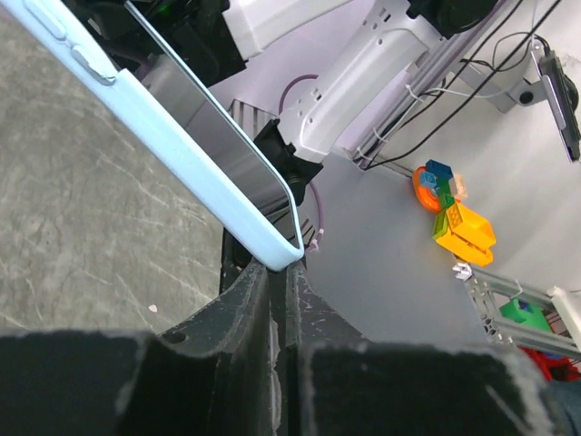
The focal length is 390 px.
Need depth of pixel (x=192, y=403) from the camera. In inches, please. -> 1.6
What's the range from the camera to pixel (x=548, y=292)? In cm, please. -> 88.3
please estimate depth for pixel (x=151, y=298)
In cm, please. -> 42.5
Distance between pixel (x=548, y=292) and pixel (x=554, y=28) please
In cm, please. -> 59.0
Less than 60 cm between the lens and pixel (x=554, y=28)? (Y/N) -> N.
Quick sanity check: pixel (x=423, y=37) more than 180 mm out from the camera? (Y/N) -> Y.
